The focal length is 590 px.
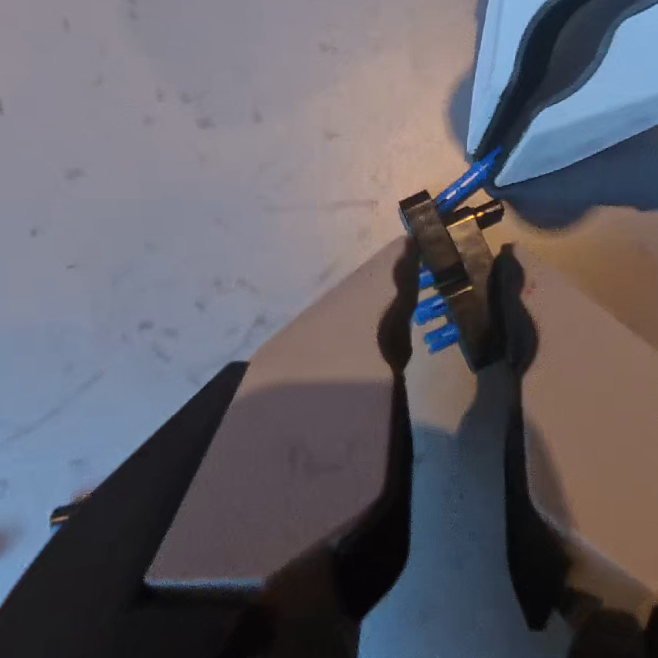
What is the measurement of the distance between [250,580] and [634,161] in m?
0.137

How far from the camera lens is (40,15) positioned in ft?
0.547

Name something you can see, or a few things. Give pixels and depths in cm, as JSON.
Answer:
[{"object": "black beam", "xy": [452, 261], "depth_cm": 14.4}, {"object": "short black stub", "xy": [488, 211], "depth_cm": 14.5}]

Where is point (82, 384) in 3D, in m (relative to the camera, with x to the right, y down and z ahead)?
(-0.058, 0.013, 0.167)

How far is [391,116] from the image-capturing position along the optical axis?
15.4 centimetres

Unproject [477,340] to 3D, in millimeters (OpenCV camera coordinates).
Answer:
(38, 2, 143)

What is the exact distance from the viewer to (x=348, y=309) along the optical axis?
4.26 inches

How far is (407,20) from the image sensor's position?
152 mm

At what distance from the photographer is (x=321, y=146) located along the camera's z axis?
15.7cm

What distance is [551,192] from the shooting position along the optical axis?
0.147 meters

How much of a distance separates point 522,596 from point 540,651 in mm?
20

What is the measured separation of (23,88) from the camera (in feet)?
0.550

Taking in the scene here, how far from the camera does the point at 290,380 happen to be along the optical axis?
3.73 inches
